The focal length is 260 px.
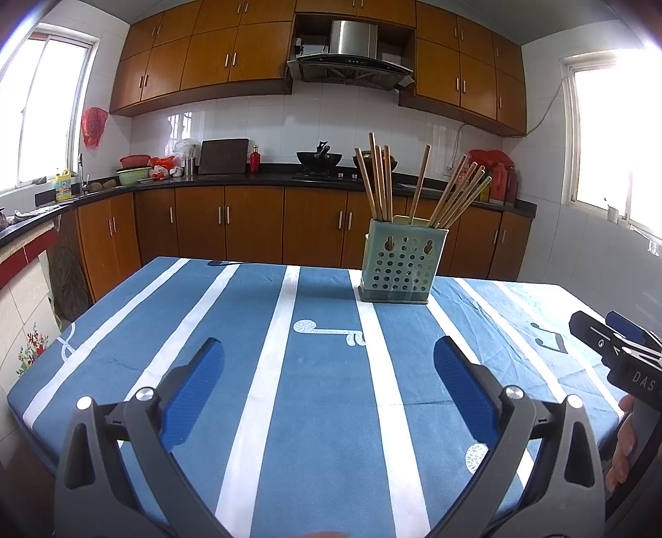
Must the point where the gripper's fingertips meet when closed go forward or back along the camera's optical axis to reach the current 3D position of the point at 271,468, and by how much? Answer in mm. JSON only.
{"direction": "forward", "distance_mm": 27}

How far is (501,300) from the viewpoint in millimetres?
488

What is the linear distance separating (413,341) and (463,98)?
1991 mm

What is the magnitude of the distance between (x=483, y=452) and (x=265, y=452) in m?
0.208

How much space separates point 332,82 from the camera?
65.15 inches

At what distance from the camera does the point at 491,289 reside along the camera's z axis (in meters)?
0.537

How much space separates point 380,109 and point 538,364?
211.8 centimetres

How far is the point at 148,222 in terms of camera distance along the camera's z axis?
4.856ft

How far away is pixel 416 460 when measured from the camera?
0.170 m

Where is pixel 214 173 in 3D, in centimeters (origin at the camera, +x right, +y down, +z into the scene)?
(-95.1, -79.9, 183.6)

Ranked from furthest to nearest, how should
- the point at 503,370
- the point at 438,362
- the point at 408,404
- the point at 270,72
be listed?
the point at 270,72
the point at 503,370
the point at 408,404
the point at 438,362

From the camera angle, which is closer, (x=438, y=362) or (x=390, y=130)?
(x=438, y=362)

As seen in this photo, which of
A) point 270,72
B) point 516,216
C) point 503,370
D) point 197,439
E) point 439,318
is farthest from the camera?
point 516,216

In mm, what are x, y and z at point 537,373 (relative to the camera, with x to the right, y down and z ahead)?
(308, 155, 260)

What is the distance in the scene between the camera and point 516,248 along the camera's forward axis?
5.472 feet

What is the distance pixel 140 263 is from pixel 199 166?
933mm

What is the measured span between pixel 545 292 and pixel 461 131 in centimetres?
194.3

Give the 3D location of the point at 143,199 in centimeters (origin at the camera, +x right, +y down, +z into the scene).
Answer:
(-134.3, -50.9, 141.2)

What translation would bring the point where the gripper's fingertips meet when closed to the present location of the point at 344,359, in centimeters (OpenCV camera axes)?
(1.8, 7.6, 17.0)

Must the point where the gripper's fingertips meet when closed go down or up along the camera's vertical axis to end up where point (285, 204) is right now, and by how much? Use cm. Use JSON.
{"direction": "up", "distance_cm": 43.5}

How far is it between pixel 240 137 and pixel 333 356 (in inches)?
82.29

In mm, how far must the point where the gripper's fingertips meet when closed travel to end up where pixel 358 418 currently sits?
144

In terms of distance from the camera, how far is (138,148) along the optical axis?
5.757 feet

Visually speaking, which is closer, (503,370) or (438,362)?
(438,362)

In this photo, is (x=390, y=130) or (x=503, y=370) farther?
(x=390, y=130)

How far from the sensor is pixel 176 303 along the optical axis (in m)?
0.366

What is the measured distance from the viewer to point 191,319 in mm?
335
